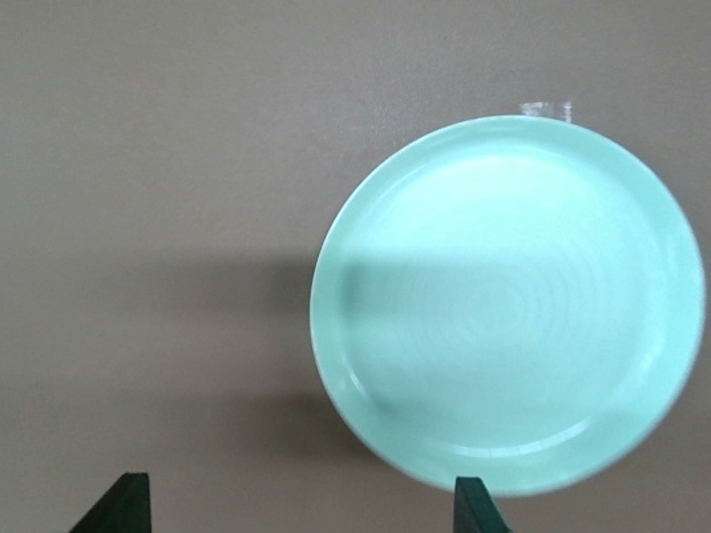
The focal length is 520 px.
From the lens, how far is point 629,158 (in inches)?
10.03

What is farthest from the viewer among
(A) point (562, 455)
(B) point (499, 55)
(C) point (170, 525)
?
(C) point (170, 525)

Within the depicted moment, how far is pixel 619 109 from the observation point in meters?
0.26

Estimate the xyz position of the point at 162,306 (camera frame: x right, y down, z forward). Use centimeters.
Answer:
(-10.7, 2.2, 28.0)

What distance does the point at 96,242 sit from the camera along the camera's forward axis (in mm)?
276

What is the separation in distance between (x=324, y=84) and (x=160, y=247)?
12.2 centimetres

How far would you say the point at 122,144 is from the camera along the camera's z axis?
26.8 centimetres

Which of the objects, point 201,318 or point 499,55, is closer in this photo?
point 499,55

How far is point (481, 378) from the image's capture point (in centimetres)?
27.8

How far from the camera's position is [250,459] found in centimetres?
29.2

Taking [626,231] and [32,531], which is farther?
[32,531]

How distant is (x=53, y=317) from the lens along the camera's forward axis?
28.3cm

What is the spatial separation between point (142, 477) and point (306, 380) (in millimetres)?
145

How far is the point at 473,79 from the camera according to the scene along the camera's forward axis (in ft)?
0.84

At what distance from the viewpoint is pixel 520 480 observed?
28.0 centimetres

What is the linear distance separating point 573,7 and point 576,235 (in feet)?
0.35

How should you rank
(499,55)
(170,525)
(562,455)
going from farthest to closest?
(170,525), (562,455), (499,55)

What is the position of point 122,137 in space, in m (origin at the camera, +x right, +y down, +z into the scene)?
(-0.122, -0.067, 0.267)

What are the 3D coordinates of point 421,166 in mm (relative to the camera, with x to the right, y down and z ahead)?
(33, -50, 262)

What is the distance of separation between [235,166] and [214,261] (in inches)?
2.02

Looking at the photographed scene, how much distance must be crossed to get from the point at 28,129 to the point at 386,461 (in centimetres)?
26.6

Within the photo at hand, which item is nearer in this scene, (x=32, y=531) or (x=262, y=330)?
(x=262, y=330)

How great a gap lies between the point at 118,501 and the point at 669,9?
11.79 inches
